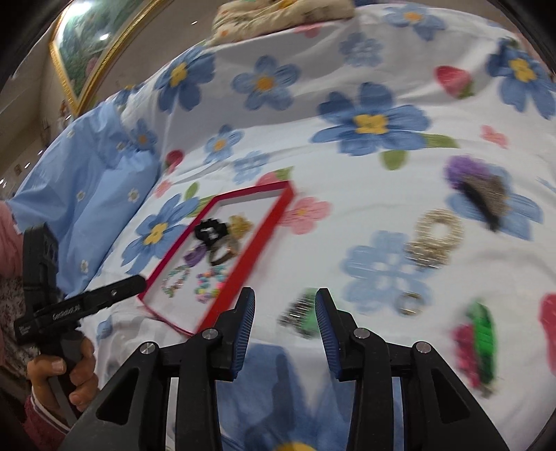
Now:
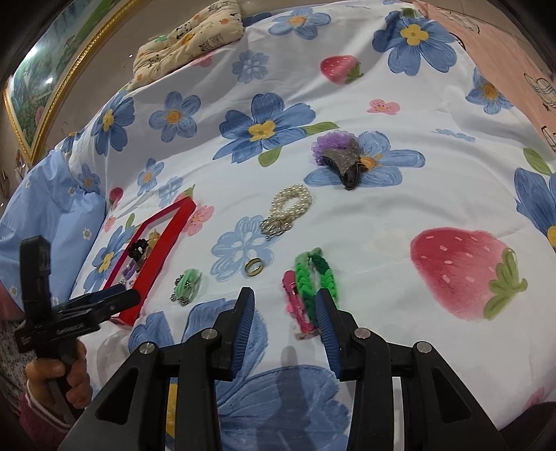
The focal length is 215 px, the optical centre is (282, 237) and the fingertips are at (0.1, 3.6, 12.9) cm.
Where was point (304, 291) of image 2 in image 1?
[484, 348]
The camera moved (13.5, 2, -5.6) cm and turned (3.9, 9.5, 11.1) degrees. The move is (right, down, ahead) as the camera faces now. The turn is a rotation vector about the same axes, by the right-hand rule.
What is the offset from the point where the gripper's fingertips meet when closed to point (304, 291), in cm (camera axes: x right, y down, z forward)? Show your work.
Match in image 1: (484, 348)
Lens distortion: too large to triangulate
Depth by eye: about 16.5 cm
Right of the camera = (x - centre x) * depth / focal length = (304 - 282) * 16.5 / 215 = 1.7 cm
Down from the camera = (y - centre y) * depth / focal length = (291 - 237) * 16.5 / 215 = 4.1 cm
Offset = (right, down, depth) - fingertips = (1.7, 4.1, 16.5) - (0.1, 3.6, 12.9) = (1.6, 0.5, 3.6) cm
Would the fingertips close on that exact spot? no
